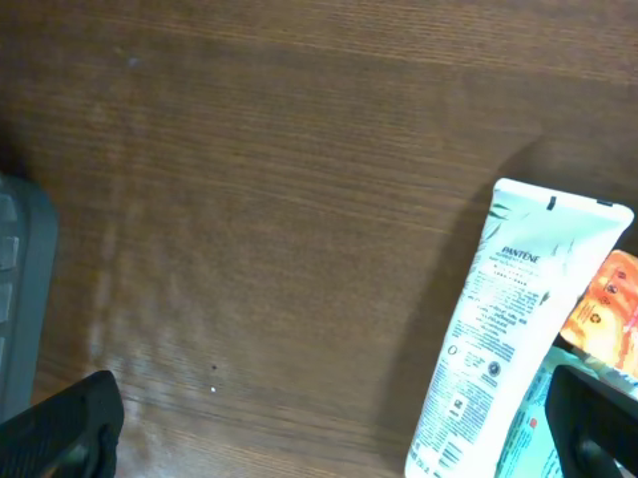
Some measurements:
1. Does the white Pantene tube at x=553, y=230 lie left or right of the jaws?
Right.
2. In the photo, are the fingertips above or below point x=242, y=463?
Above.
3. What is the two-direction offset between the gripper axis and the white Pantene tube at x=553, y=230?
Right 116 mm, then down 24 mm.
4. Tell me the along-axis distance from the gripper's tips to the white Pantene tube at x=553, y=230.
138 mm.
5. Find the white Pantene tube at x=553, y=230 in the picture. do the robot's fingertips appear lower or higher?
Lower.
